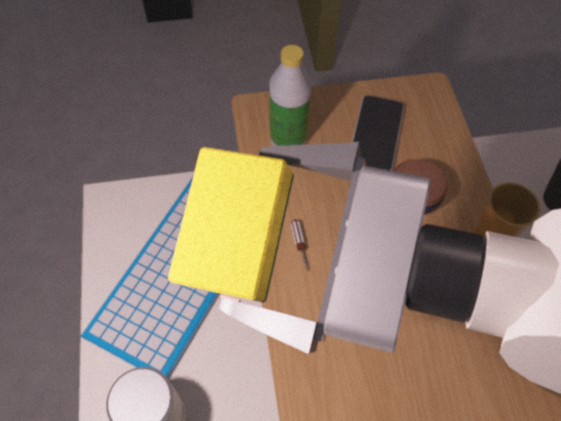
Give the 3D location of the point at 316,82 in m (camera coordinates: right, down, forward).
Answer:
(0.122, -0.441, 1.948)

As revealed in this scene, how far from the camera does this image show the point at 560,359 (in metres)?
0.346

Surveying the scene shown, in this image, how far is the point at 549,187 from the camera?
86.0 centimetres

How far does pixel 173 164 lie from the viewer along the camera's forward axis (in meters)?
1.768

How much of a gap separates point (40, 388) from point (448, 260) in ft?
4.387

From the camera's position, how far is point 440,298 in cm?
37.0

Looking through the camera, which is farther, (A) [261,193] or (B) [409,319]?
(B) [409,319]

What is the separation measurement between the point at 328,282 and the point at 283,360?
1.261ft

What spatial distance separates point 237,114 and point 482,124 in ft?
3.848

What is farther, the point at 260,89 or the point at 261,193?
the point at 260,89

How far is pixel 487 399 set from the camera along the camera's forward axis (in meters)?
0.731

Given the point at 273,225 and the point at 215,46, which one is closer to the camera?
the point at 273,225

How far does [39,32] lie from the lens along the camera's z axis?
2047 millimetres

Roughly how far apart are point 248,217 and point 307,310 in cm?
40.2

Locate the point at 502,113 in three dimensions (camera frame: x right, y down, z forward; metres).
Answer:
(0.740, -0.323, 1.890)

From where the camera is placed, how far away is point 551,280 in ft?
1.148

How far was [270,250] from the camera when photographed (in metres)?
0.419
